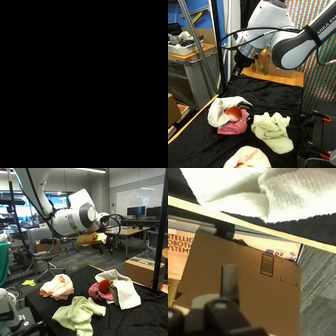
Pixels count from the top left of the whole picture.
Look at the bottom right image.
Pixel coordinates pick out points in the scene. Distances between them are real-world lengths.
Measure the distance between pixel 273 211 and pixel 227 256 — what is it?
0.628 meters

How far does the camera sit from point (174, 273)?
117.3 cm

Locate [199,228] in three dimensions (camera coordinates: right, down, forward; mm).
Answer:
(-156, -68, 1009)

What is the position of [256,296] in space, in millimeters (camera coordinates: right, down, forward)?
(11, 119, 935)

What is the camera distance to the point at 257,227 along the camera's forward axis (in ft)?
1.692

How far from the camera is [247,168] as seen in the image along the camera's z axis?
14.55 inches

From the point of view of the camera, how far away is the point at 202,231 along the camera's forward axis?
3.305ft

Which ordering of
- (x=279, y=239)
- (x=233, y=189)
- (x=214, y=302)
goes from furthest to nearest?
(x=279, y=239) > (x=233, y=189) > (x=214, y=302)

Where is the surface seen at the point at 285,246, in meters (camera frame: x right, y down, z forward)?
(0.095, -0.016, 1.020)

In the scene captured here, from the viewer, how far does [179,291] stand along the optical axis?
864 mm

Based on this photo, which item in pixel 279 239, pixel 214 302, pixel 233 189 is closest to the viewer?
pixel 214 302

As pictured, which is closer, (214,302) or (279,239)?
(214,302)

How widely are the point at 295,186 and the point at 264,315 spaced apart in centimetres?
60.1

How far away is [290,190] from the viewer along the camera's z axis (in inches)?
13.91

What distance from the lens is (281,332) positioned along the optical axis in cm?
89.6

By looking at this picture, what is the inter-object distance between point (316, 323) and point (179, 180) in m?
1.984

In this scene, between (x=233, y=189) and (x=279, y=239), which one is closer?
(x=233, y=189)

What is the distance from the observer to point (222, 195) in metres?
0.391

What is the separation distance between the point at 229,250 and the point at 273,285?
0.516 ft

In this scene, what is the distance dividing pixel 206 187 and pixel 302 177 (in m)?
0.109

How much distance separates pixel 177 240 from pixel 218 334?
38.03 inches

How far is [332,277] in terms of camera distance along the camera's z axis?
1.915 metres
